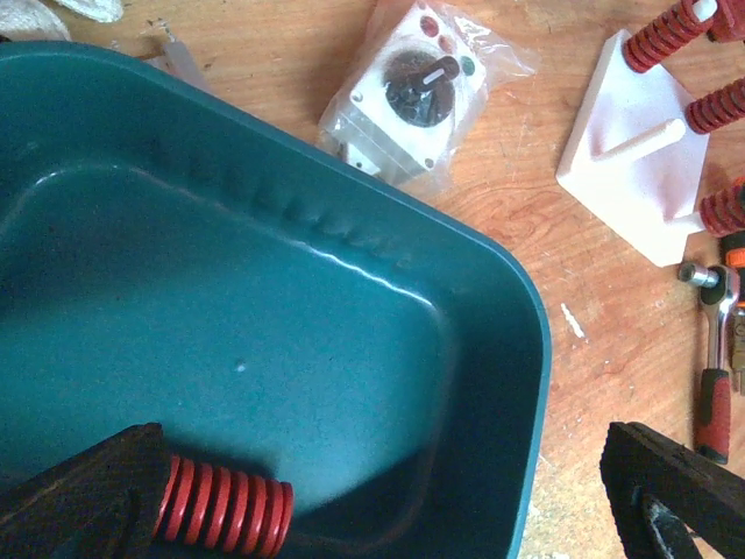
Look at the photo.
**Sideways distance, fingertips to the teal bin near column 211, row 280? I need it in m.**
0.081 meters to the left, approximately.

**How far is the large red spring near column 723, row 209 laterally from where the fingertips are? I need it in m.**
That's 0.222 meters to the right.

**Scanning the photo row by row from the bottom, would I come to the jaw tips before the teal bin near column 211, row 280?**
Yes.

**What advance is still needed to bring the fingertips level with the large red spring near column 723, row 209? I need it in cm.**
Estimated 21.8 centimeters.

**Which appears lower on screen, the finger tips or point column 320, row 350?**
In the photo, the finger tips appear lower than point column 320, row 350.

